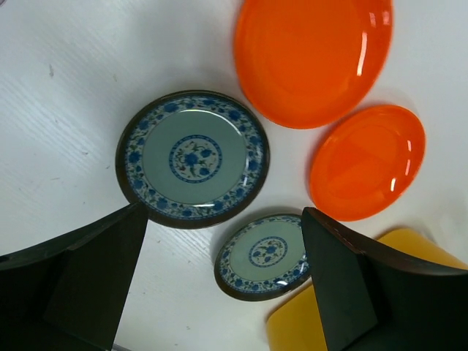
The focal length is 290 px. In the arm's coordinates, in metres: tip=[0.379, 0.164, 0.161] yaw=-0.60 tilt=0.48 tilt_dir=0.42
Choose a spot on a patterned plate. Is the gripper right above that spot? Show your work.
Patterned plate: at (192, 160)
Where the gripper would land: (188, 127)
Offset right in the image ≈ 0.002 m
Offset up in the image ≈ -0.035 m
Image right, in the arm's axes = (cos(yaw), sin(yaw)) = (cos(-0.60), sin(-0.60)) = (0.825, -0.565)
Image up, in the arm's axes = (-sin(yaw), cos(yaw)) = (0.565, 0.825)
Move = offset right · image right + offset up · image up = 0.002 · (0.825, -0.565) + (-0.035) · (0.565, 0.825) = (-0.018, -0.030) m
Target = tip + move = (0.379, 0.164) + (-0.018, -0.030) = (0.361, 0.134) m
Length of the move = √((-0.018)² + (-0.030)²) = 0.035 m
Lined up (within 0.02 m)? 0.035 ≥ 0.02, so no
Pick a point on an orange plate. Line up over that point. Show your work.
Orange plate: at (311, 56)
Where the gripper would land: (188, 127)
Offset right in the image ≈ 0.117 m
Offset up in the image ≈ 0.062 m
Image right, in the arm's axes = (cos(yaw), sin(yaw)) = (cos(-0.60), sin(-0.60)) = (0.825, -0.565)
Image up, in the arm's axes = (-sin(yaw), cos(yaw)) = (0.565, 0.825)
Move = offset right · image right + offset up · image up = 0.117 · (0.825, -0.565) + 0.062 · (0.565, 0.825) = (0.132, -0.015) m
Target = tip + move = (0.379, 0.164) + (0.132, -0.015) = (0.511, 0.149) m
Length of the move = √(0.132² + (-0.015)²) = 0.133 m
Lined up to begin with (within 0.02 m)? 0.133 ≥ 0.02, so no
